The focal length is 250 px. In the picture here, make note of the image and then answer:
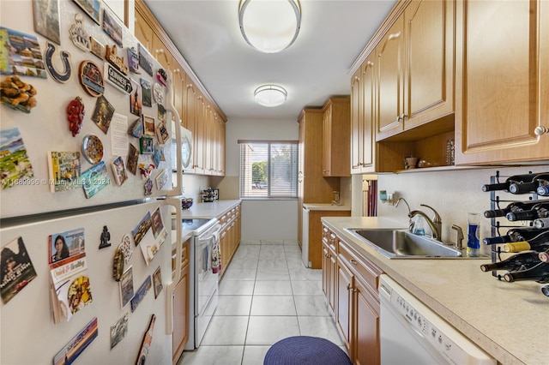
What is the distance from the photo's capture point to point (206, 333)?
2.18m

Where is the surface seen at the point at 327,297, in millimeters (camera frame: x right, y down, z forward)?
(514, 1125, 2486)

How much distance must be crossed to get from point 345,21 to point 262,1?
26.8 inches

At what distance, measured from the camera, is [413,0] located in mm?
1592

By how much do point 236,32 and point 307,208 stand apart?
8.15 ft

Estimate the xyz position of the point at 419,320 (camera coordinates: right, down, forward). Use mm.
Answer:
(492, 466, 863)

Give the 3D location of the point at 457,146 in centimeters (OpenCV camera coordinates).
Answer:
(85, -17, 119)

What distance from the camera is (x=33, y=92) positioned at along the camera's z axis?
1.56 ft

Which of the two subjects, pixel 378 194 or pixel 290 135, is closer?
pixel 378 194

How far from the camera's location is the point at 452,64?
1.25 metres

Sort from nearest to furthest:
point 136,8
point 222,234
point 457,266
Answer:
point 457,266 → point 136,8 → point 222,234

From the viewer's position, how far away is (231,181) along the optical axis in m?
5.19

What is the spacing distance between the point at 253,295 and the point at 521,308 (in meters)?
2.51

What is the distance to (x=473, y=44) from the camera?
1121 millimetres

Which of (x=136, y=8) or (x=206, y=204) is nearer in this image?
(x=136, y=8)

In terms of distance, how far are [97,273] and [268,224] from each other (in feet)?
14.9

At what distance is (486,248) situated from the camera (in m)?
1.38

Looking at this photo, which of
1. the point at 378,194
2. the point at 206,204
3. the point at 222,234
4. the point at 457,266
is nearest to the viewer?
the point at 457,266

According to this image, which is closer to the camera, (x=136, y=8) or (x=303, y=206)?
(x=136, y=8)

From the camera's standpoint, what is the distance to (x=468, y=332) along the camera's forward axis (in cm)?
71

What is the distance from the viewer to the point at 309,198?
424 cm

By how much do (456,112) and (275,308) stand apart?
231 centimetres

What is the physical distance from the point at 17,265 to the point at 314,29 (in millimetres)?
2280
